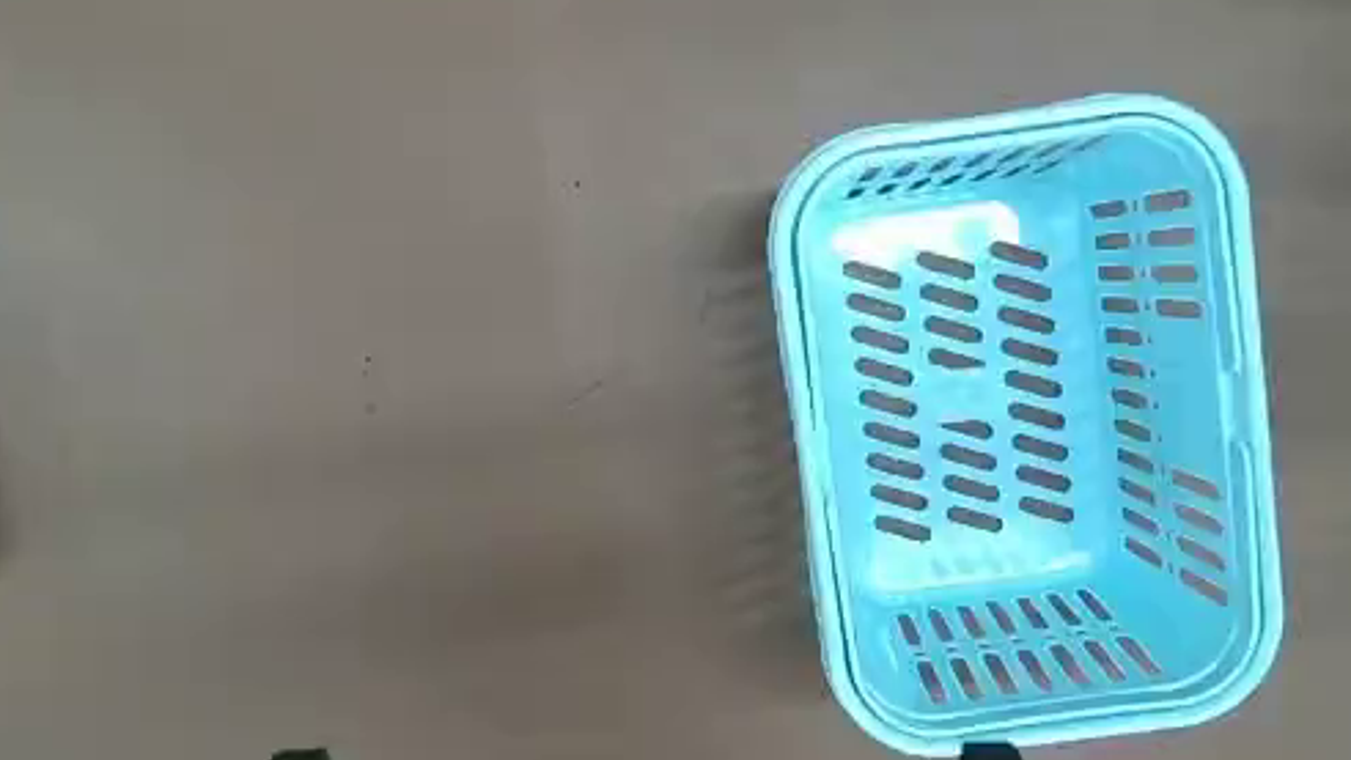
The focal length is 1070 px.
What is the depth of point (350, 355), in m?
0.597
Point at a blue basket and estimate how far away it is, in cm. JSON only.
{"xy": [1020, 319], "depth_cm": 58.3}
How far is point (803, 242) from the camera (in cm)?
44.3
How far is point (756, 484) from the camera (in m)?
0.601
